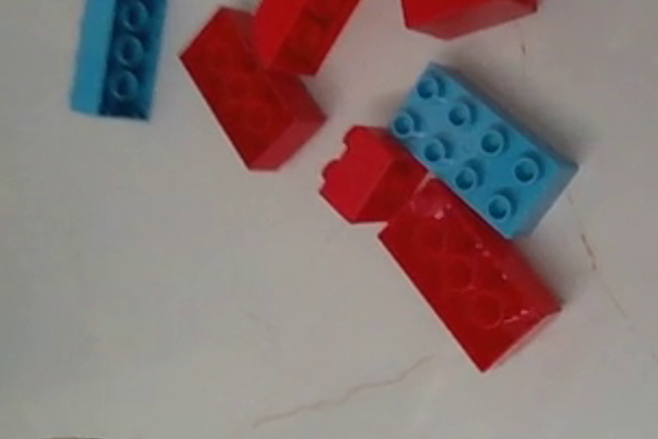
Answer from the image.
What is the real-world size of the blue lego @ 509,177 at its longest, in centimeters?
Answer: About 6.5 cm
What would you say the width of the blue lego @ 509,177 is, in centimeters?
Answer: About 3.2 cm
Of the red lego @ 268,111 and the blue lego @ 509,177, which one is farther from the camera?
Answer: The red lego
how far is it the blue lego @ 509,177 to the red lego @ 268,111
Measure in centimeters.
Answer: About 10.8 cm
